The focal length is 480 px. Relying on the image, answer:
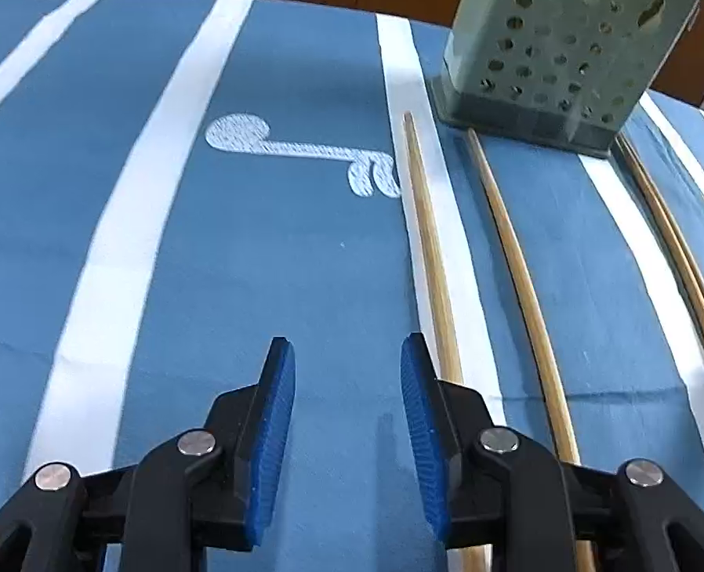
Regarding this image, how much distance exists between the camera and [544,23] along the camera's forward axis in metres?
0.216

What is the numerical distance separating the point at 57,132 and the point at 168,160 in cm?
6.9

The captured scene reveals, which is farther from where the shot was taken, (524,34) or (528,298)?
(524,34)

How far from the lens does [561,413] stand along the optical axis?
164mm

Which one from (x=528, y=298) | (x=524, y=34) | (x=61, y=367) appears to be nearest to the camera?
(x=61, y=367)

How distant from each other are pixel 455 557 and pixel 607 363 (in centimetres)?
10.8

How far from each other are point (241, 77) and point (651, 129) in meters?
0.338

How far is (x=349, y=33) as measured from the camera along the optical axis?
12.82 inches

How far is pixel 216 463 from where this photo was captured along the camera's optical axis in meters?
0.078

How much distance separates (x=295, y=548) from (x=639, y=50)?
298 mm

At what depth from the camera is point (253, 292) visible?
0.178 meters

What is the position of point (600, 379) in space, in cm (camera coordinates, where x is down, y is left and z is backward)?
(4.2, -10.3, -18.2)

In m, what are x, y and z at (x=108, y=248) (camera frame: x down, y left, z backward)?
(-0.013, 0.096, -0.174)

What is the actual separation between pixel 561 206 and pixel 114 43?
0.983 ft

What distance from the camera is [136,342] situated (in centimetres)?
15.5

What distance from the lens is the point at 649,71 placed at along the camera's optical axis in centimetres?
23.5

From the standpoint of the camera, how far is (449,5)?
1.251m

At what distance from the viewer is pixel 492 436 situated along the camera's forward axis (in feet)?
0.267

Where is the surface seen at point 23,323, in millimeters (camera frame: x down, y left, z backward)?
(17, 119, -146)

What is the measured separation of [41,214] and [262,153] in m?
0.108

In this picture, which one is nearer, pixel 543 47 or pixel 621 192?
pixel 543 47

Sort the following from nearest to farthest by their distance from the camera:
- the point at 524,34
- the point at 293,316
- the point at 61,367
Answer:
the point at 61,367 → the point at 293,316 → the point at 524,34

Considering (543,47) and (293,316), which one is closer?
(293,316)
